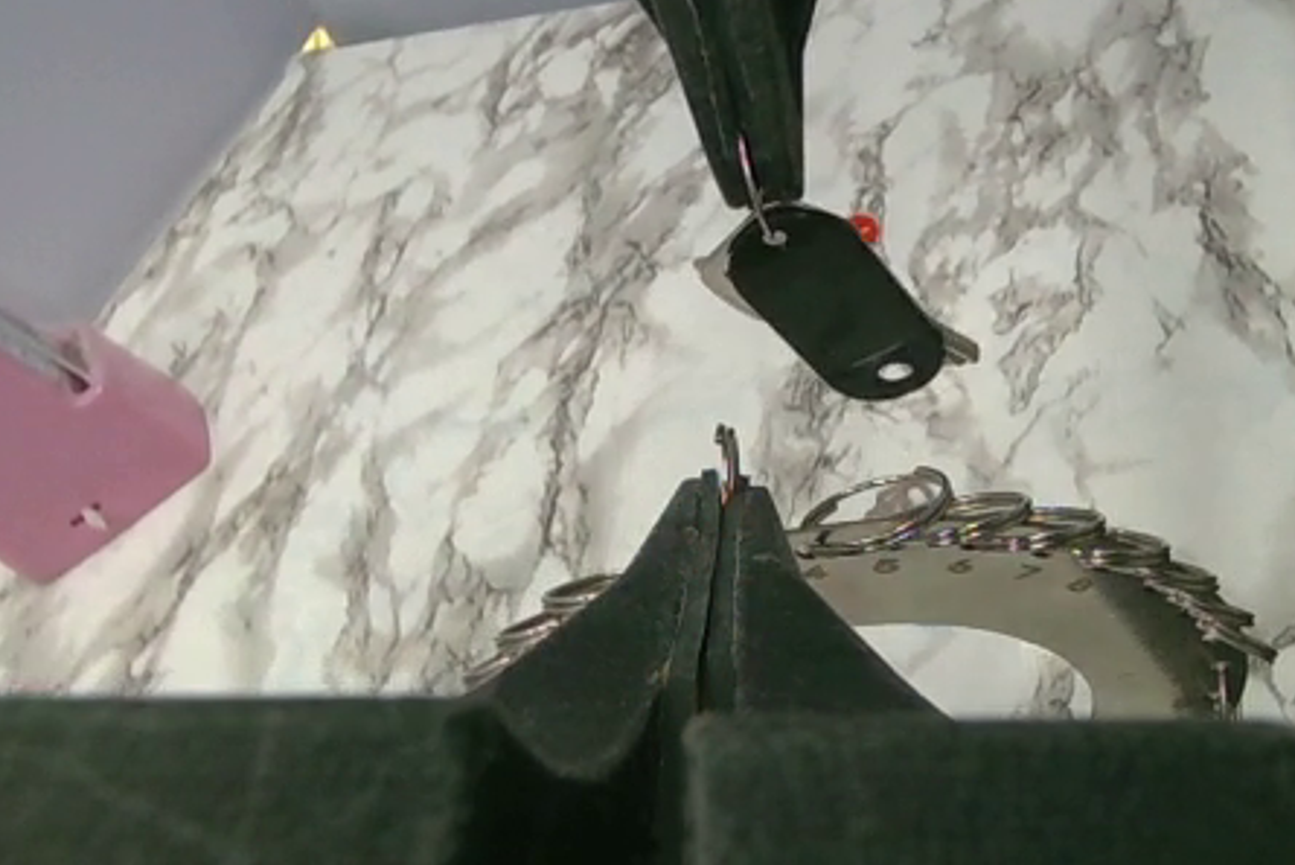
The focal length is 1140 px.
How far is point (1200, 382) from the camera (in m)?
0.423
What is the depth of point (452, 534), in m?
0.500
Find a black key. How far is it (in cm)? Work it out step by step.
Location: (842, 307)
Endpoints: (793, 351), (884, 260)
Size in pixels = √((884 − 793)² + (351 − 260)²) = 129 px
True size ≈ 2.1 cm
Depth = focal length × true size / size in pixels = 1140 × 2.1 / 129 = 18.6 cm
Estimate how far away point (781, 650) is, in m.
0.090
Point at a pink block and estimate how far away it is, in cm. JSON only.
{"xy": [13, 423], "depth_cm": 53.0}
